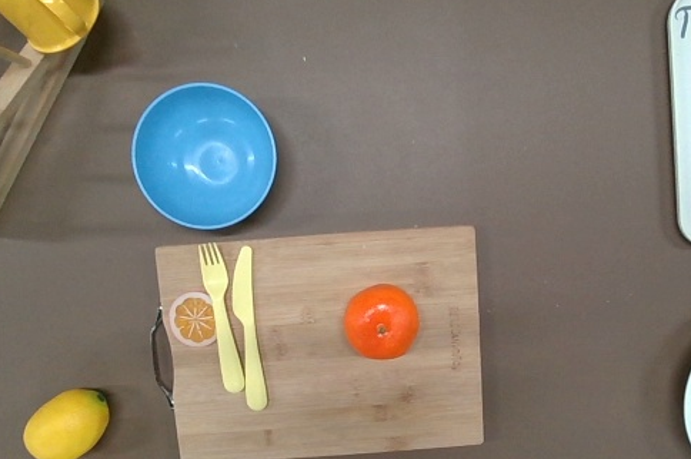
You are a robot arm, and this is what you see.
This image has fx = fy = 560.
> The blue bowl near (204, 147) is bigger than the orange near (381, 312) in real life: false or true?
true
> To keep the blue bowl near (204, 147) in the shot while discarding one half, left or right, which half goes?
right
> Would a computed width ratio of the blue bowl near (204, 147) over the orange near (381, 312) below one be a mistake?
yes
